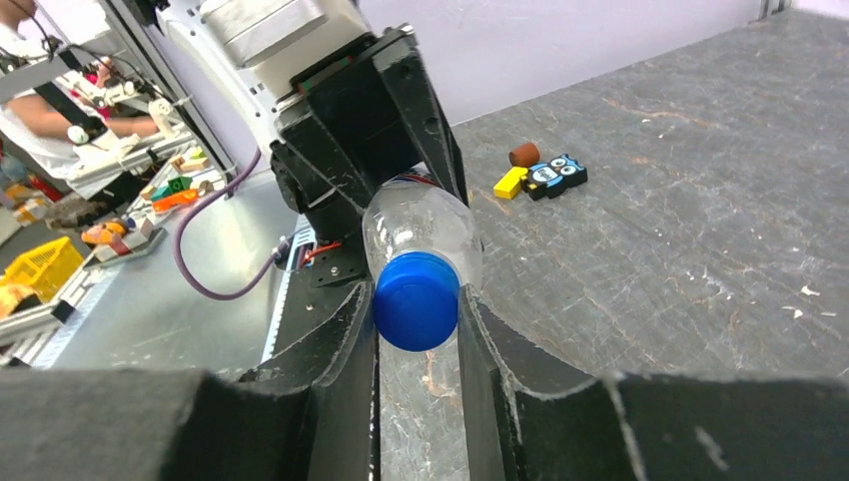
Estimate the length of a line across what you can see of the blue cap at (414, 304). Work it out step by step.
True size ~ 3.3 cm
Opposite edges: (411, 351), (419, 252)
Apparent size = sqrt((419 - 411)**2 + (351 - 252)**2) = 99 px
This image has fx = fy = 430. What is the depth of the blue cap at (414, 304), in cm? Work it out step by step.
Distance from the camera = focal length * true size / apparent size = 430 * 3.3 / 99 = 14.3 cm
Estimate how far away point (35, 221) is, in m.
3.78
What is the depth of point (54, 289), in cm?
236.5
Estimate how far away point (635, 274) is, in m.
0.39
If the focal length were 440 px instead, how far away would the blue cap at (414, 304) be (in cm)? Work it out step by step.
Distance from the camera = focal length * true size / apparent size = 440 * 3.3 / 99 = 14.7 cm
